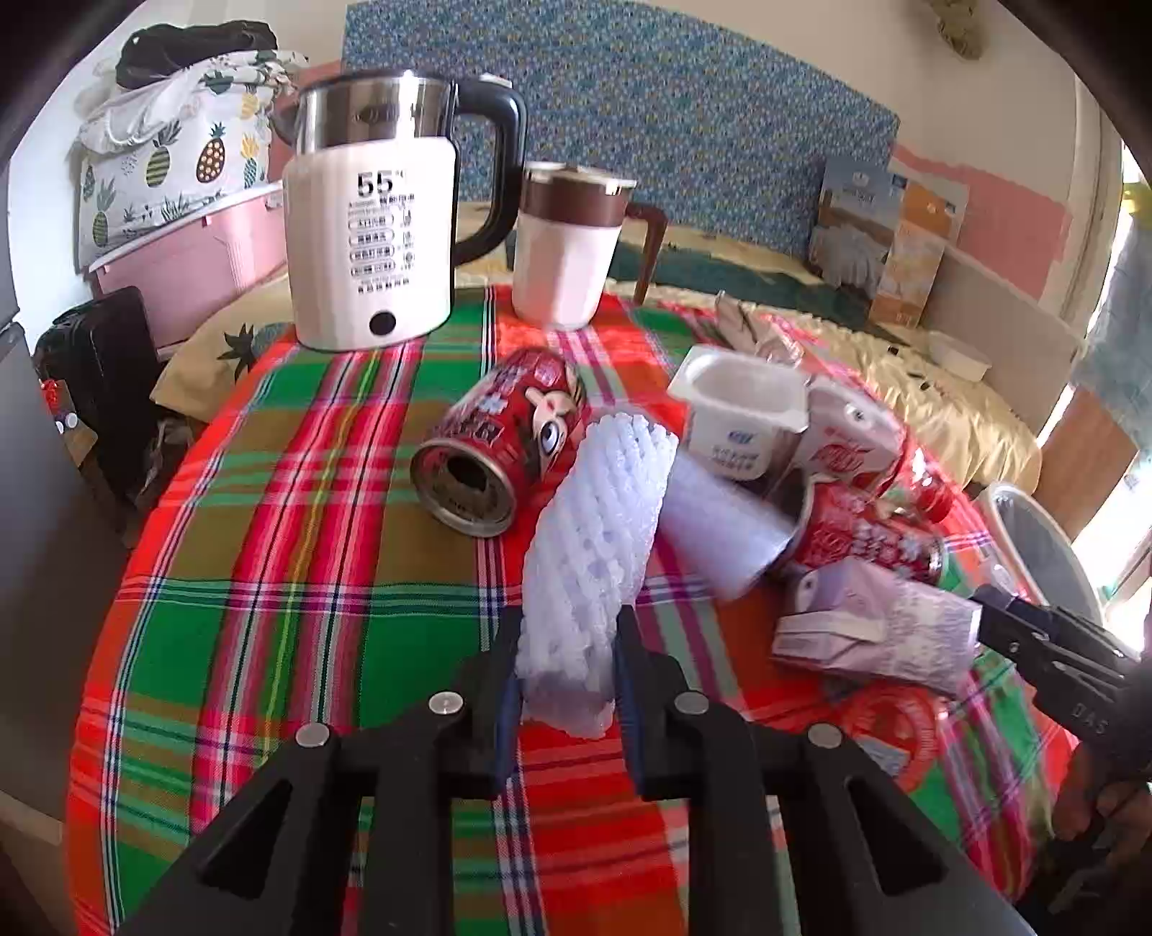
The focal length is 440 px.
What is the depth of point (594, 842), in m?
0.105
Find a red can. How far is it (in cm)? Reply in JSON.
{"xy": [497, 440], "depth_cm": 15.9}
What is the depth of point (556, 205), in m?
0.272
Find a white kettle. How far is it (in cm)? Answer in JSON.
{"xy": [375, 238], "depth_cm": 24.3}
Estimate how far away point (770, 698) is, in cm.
14.6
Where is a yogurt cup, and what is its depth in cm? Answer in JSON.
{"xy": [742, 418], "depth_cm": 17.1}
